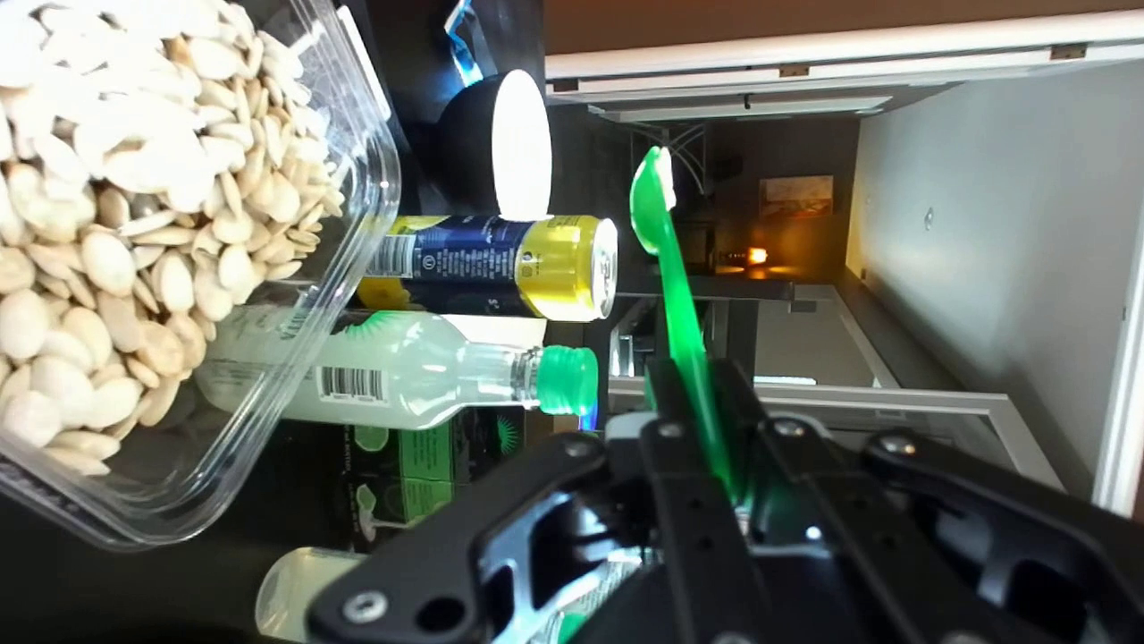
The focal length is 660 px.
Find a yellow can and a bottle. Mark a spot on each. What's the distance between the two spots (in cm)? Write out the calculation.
Yellow can: at (458, 265), depth ≈ 34.9 cm
Bottle: at (399, 372), depth ≈ 24.8 cm
Difference across the image ≈ 5.0 cm
Depth difference = 34.9 - 24.8 = 10.1 cm
Distance = sqrt(difference across the image^2 + depth difference^2) = sqrt(5.0^2 + 10.1^2) = 11.3 cm
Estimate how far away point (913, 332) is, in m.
4.70
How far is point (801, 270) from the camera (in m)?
6.35
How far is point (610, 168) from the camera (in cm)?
449.6
